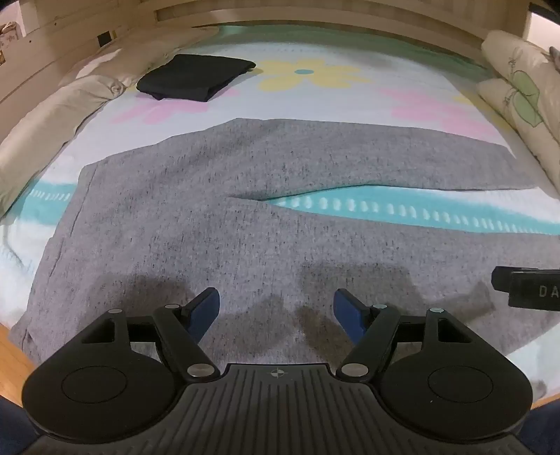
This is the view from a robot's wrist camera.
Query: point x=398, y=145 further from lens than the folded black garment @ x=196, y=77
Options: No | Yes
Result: No
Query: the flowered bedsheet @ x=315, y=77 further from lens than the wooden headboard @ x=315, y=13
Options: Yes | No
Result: No
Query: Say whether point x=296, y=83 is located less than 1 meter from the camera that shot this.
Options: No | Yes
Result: Yes
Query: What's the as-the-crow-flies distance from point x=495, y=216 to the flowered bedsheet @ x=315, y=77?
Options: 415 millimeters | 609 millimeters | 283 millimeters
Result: 609 millimeters
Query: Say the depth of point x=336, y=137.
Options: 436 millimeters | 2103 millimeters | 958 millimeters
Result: 436 millimeters
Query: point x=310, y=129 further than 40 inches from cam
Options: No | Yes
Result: No
